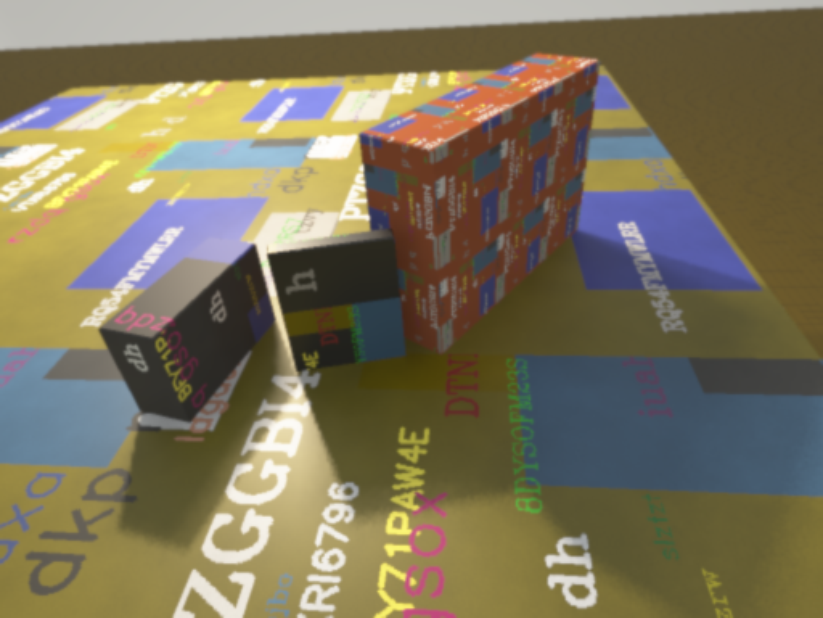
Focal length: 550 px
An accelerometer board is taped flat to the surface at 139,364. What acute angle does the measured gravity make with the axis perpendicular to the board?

90°.

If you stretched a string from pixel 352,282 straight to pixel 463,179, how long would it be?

6.8 centimetres.

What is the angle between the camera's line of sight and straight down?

53°.

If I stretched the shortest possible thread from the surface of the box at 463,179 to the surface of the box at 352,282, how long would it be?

0.5 centimetres.

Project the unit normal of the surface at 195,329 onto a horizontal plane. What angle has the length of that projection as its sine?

90°.

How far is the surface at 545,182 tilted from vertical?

0°.

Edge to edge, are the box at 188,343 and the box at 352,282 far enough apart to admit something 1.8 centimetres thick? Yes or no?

Yes.

